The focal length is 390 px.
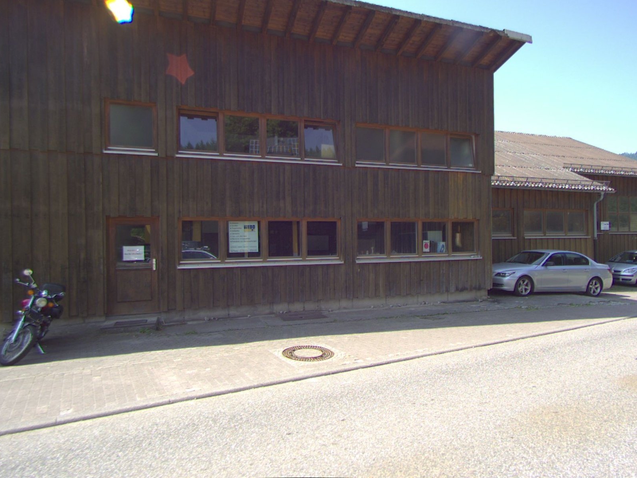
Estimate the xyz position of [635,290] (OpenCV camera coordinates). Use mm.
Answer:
(11237, 1762, 14165)

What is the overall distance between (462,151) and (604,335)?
6.49m

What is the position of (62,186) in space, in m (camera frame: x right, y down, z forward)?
(-5.23, -1.03, 7.89)

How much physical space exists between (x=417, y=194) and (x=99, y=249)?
7904mm

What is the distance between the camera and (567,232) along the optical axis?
1633cm

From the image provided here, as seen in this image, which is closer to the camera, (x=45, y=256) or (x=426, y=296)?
(x=45, y=256)

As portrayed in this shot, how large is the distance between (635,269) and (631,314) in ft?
34.9

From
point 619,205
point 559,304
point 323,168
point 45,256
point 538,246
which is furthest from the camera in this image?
point 619,205

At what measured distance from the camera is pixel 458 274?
1134cm

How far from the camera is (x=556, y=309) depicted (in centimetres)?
986

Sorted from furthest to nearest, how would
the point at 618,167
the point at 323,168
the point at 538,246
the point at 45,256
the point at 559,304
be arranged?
the point at 618,167 → the point at 538,246 → the point at 559,304 → the point at 323,168 → the point at 45,256

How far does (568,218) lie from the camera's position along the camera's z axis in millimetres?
17509

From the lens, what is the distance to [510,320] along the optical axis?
8.42 meters

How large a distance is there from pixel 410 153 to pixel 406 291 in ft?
12.0

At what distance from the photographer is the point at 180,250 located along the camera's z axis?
8814mm

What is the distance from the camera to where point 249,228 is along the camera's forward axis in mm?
9451

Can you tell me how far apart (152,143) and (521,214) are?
1552 centimetres

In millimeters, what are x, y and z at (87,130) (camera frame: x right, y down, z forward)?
(-4772, -2158, 7998)

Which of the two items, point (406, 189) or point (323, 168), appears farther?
point (406, 189)

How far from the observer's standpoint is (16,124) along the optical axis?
7.61 meters

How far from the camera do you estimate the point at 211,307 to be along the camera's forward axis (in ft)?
29.6

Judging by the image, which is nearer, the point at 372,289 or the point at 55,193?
the point at 55,193

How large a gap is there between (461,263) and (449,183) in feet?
7.36
